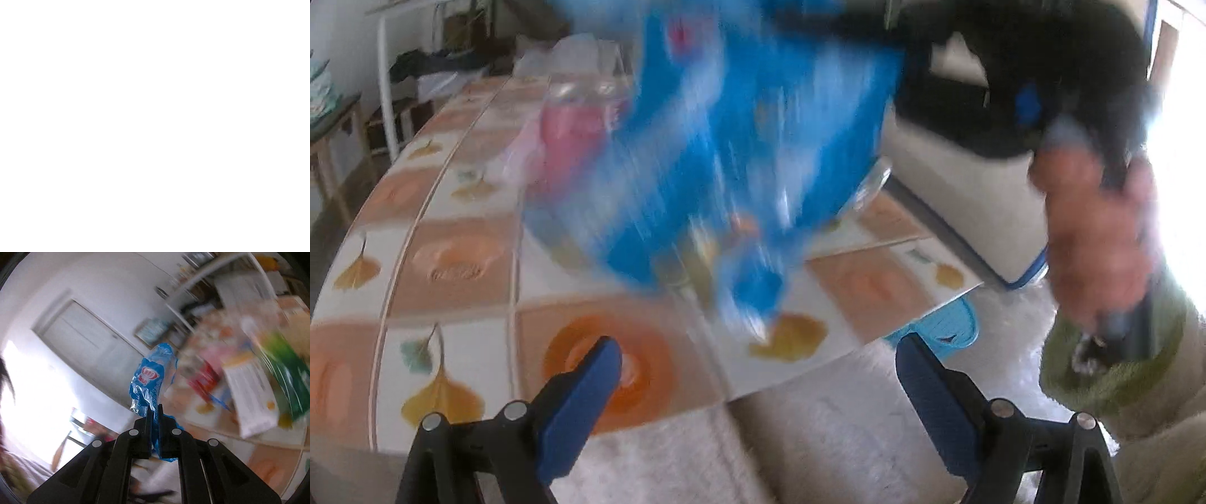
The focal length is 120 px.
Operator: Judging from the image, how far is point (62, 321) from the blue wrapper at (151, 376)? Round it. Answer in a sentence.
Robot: The actual distance between point (62, 321) and the blue wrapper at (151, 376) is close to 2.1 m.
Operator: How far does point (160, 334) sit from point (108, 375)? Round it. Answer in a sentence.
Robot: As the crow flies, point (108, 375) to point (160, 334) is 1.0 m.
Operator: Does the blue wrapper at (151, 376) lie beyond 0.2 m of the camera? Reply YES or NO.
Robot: NO
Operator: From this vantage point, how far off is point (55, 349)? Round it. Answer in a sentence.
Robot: Point (55, 349) lies at roughly 1.3 m from the camera.
